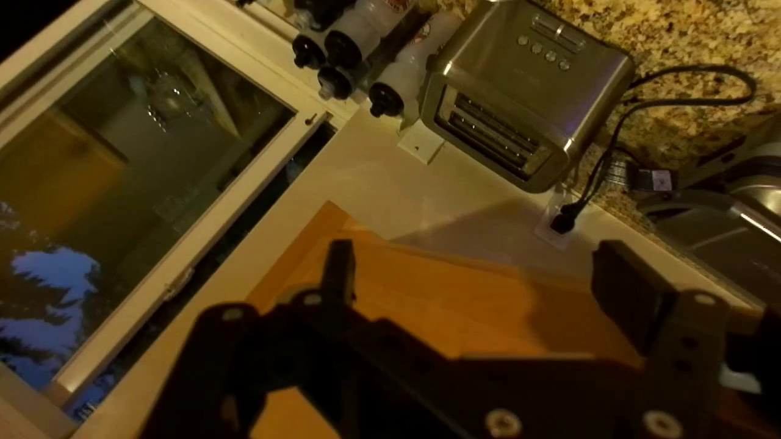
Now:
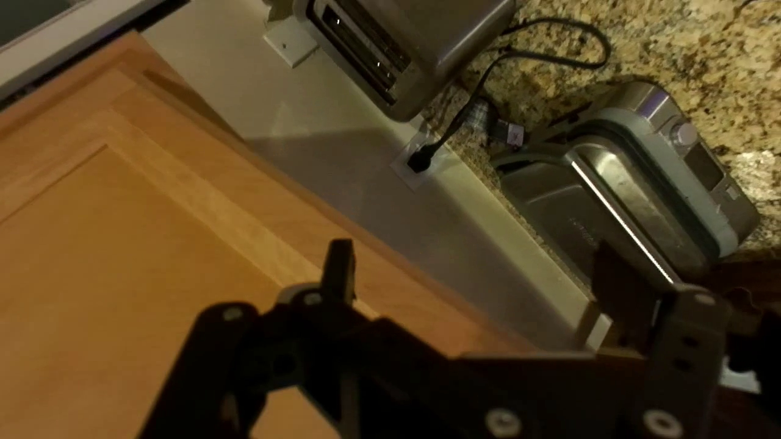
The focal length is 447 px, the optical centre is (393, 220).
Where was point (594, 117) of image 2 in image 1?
[753, 155]
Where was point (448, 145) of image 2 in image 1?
[589, 201]
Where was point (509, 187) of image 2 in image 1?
[668, 233]
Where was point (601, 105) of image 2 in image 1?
[758, 140]
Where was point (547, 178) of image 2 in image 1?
[709, 224]
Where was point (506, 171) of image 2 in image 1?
[659, 217]
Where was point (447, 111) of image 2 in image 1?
[580, 167]
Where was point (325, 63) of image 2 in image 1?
[453, 153]
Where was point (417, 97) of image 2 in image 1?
[552, 172]
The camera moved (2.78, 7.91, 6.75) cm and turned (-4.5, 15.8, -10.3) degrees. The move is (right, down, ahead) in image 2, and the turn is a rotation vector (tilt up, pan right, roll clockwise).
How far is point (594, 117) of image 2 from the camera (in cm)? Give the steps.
Same point in image 1: (753, 155)
Lens distortion: small
With the camera's turn undone = (753, 155) rotated by (4.5, -15.8, 10.3) degrees = (593, 178)
Disparity in y = 178 − 117 = 61 px
Pixels from centre = 178 − 220 = -42 px
Depth = (focal length × move down − pixels from centre × move ahead) / disparity = (447 × 7.91 − (-42) × 6.75) / 61 = (3535.77 − (-283.5)) / 61 = 3819.27 / 61 = 62.6 cm
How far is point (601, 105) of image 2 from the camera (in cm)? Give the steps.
Same point in image 1: (758, 140)
Lens distortion: small
With the camera's turn undone = (758, 140) rotated by (4.5, -15.8, 10.3) degrees = (599, 166)
Disparity in y = 166 − 105 = 61 px
Pixels from centre = 166 − 220 = -54 px
Depth = (focal length × move down − pixels from centre × move ahead) / disparity = (447 × 7.91 − (-54) × 6.75) / 61 = (3535.77 − (-364.5)) / 61 = 3900.27 / 61 = 63.9 cm
